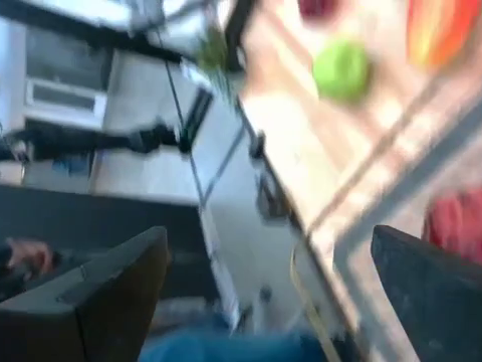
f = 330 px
Suppose the image is cut down the middle and the two halves trade places. Would the green pear seen at [341, 63] then sit in the right-hand half?
A) no B) yes
A
Should someone who says the wrinkled orange-red fruit seen at [442, 19] appears right of the gripper in the wrist camera view be corrected?
A) no B) yes
A
Going to the green pear seen at [341, 63] and then back again, does the gripper move rightward first, in the camera's view?
A) no B) yes
B
